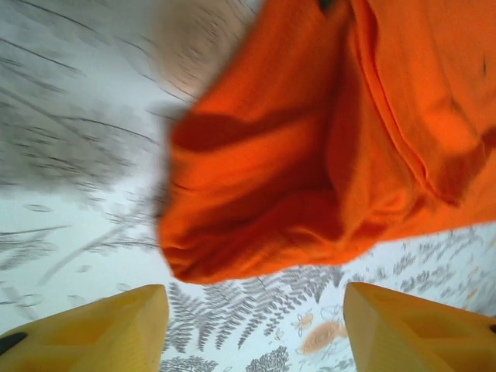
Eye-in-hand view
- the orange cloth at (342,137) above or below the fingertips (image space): above
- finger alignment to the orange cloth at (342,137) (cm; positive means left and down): [-3.8, -3.4]
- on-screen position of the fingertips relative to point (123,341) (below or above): above
